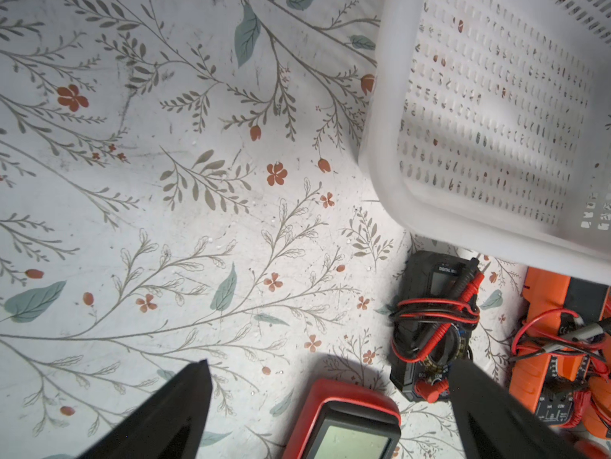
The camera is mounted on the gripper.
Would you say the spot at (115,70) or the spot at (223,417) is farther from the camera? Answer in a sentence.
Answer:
Between the spot at (115,70) and the spot at (223,417), the more distant from the lens is the spot at (223,417).
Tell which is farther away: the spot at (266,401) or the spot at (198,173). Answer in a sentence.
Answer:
Between the spot at (266,401) and the spot at (198,173), the object deeper in the scene is the spot at (266,401).
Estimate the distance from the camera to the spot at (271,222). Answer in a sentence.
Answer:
The spot at (271,222) has a depth from the camera of 20.4cm.
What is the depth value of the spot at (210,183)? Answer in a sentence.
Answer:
Seen from the camera, the spot at (210,183) lies at a depth of 19.1cm.
